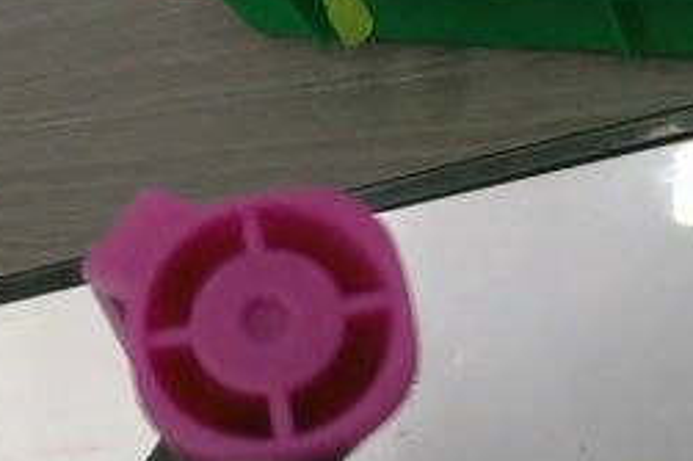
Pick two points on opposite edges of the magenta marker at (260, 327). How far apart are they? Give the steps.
Physical size: about 1.7 cm
Edge pixels: (144, 405), (389, 241)
Apparent size = sqrt((389 - 144)^2 + (405 - 241)^2) = 295 px
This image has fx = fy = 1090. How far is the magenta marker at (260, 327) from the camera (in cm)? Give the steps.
Depth = focal length * physical size / apparent size = 1090 * 1.7 / 295 = 6.3 cm
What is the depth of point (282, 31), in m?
0.437
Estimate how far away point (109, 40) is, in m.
0.506
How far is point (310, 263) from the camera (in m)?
0.061
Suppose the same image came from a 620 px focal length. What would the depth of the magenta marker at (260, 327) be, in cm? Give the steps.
Depth = focal length * physical size / apparent size = 620 * 1.7 / 295 = 3.6 cm
